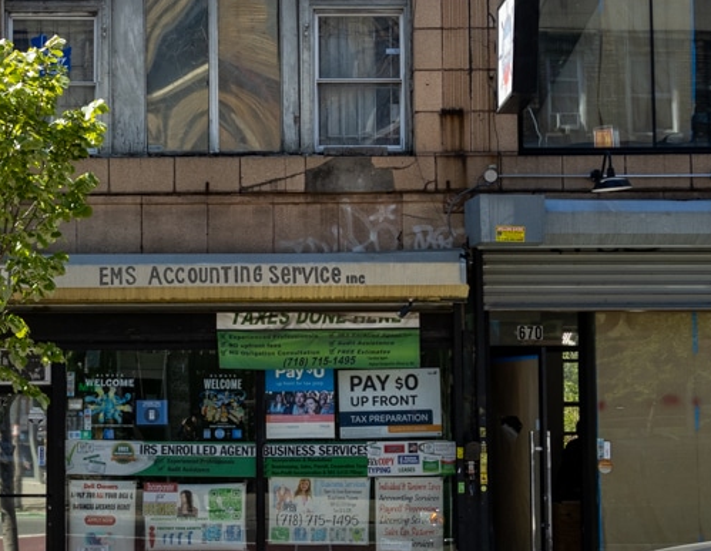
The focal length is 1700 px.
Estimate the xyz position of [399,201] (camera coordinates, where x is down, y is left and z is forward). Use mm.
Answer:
(-686, -404, 15743)

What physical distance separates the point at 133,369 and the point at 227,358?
88 cm

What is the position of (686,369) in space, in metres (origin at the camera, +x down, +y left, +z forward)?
(0.86, -3.05, 16.17)

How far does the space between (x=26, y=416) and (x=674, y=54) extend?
6.96 m

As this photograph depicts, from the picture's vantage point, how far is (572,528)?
17602 mm

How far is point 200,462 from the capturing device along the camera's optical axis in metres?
15.6

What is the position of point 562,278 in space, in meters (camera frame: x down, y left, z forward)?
(0.02, -1.87, 15.71)

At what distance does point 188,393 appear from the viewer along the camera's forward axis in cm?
1560

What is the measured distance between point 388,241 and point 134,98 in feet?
8.98

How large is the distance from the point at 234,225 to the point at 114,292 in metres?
1.35

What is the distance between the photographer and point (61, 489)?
609 inches

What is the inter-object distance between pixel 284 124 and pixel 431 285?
2.16m

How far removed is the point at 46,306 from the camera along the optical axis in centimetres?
1525

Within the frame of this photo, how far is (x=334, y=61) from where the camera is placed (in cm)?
1608

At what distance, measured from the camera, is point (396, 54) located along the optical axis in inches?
634

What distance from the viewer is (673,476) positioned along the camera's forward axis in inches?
635

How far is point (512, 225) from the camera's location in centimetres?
1517

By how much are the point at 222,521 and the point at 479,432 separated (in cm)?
247
